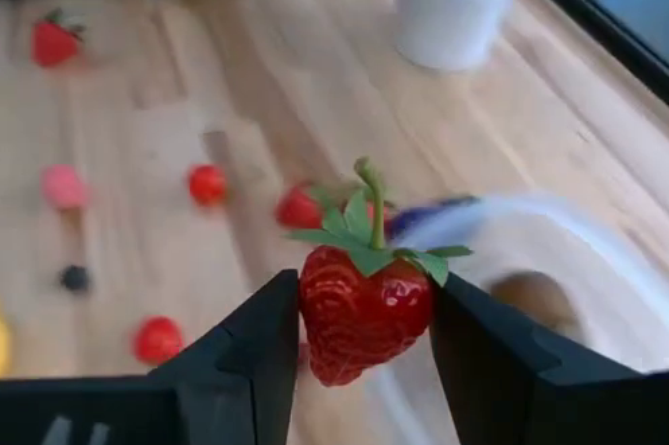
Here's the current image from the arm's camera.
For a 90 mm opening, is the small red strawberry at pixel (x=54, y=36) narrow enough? Yes.
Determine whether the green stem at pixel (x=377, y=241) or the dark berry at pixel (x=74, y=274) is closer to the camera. green stem
